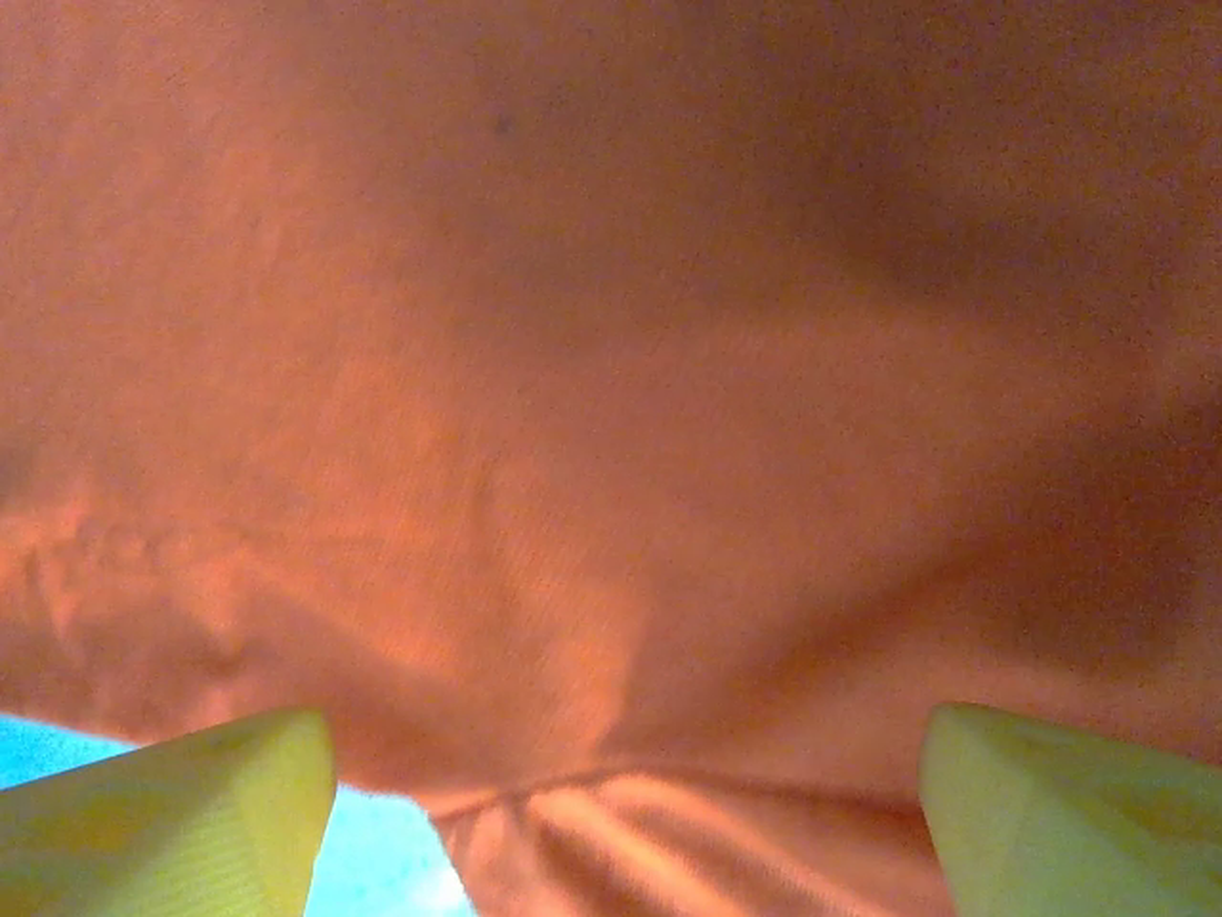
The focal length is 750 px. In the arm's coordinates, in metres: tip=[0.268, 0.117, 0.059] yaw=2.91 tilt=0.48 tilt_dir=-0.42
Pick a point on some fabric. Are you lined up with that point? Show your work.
Fabric: pixel (621, 402)
Spot straight below the gripper: (743, 577)
Gap right in the picture ≈ -0.023 m
Gap up in the picture ≈ 0.029 m
Picture right, in the arm's axes = (cos(yaw), sin(yaw)) = (cos(2.91), sin(2.91)) = (-0.973, 0.230)
Picture up, in the arm's axes = (-sin(yaw), cos(yaw)) = (-0.230, -0.973)
Move = gap right × picture right + gap up × picture up = -0.023 × (-0.973, 0.230) + 0.029 × (-0.230, -0.973) = (0.016, -0.034) m
New position = tip + move = (0.268, 0.117) + (0.016, -0.034) = (0.284, 0.083) m
Length of the move = √(0.016² + (-0.034)²) = 0.038 m
Lined up (within 0.02 m)? 0.038 ≥ 0.02, so no
